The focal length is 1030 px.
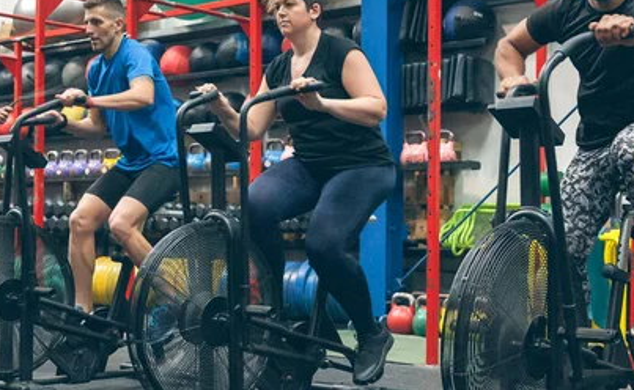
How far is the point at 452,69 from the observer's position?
6.83 meters

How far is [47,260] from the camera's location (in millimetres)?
4065

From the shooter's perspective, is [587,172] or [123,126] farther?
[123,126]

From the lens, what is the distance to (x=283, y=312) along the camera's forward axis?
3.50 m

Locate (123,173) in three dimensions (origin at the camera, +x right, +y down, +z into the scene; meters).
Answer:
(-0.75, -0.08, 4.02)

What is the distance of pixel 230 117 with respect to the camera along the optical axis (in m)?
3.34

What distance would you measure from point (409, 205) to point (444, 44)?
114cm

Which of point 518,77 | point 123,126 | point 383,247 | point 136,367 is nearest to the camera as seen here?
point 518,77

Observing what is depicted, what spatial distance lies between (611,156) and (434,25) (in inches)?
88.5

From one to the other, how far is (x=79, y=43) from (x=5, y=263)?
3.93 m

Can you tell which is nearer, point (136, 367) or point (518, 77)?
point (518, 77)

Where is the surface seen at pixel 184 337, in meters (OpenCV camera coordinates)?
(-0.40, 0.43, 3.12)

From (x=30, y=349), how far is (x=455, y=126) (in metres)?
4.29

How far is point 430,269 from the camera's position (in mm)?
4795

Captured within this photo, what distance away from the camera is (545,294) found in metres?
2.40

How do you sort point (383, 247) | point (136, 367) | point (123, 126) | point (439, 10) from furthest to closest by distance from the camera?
point (383, 247)
point (439, 10)
point (123, 126)
point (136, 367)

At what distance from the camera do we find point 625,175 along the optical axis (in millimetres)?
2632

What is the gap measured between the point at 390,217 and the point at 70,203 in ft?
11.1

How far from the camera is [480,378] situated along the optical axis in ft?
7.32

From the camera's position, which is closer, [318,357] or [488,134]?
[318,357]

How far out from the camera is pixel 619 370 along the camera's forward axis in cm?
261

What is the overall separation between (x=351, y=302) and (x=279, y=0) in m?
1.02

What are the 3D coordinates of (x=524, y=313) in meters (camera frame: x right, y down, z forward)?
(0.47, 0.27, 2.35)
